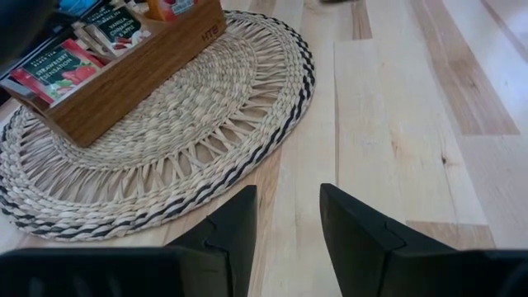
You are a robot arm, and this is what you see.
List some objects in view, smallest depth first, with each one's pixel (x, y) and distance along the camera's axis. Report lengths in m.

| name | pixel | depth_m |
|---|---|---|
| round woven placemat | [209, 124] | 0.255 |
| wooden box | [101, 100] | 0.263 |
| tea packet | [54, 73] | 0.267 |
| tea packet | [118, 30] | 0.298 |

